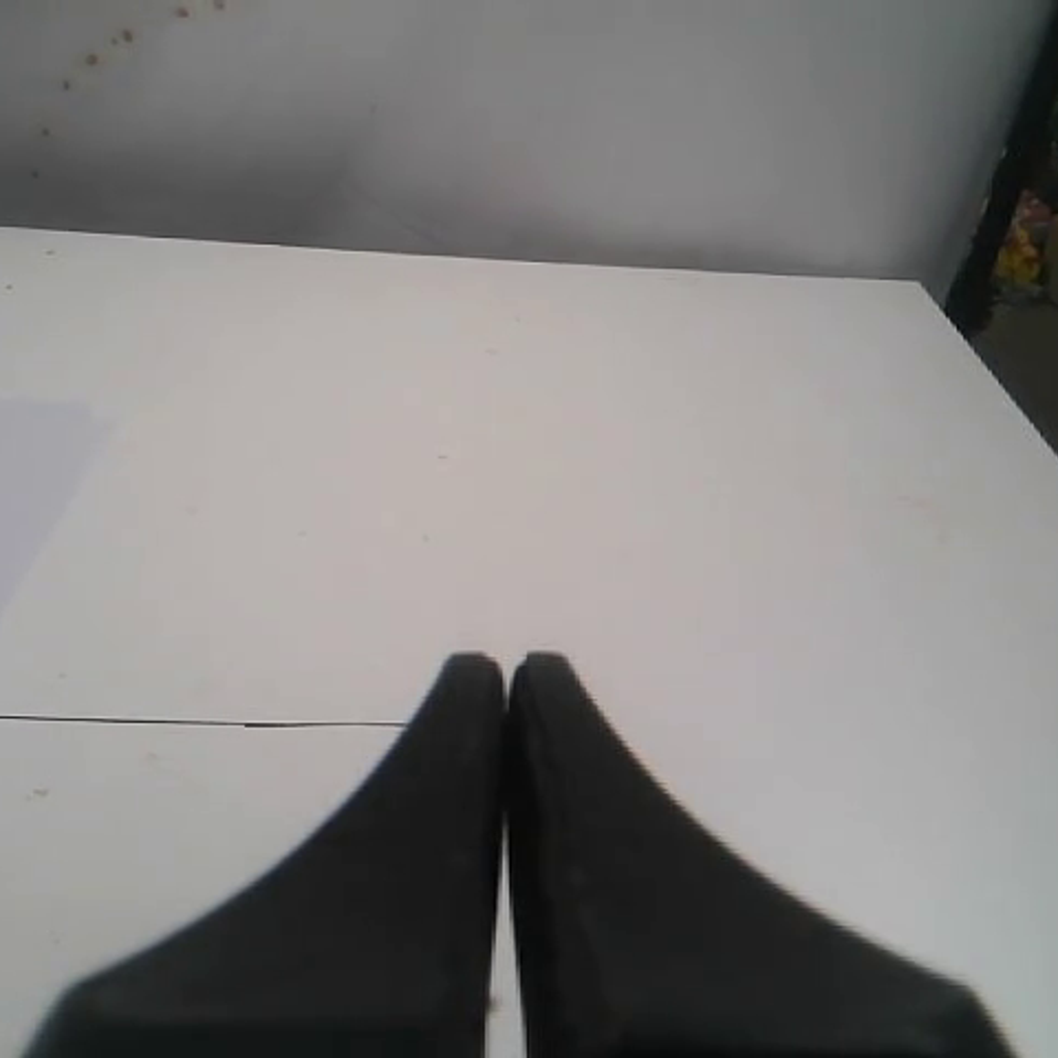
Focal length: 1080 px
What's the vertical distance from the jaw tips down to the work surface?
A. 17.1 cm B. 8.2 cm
A
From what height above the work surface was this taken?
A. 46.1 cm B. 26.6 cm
B
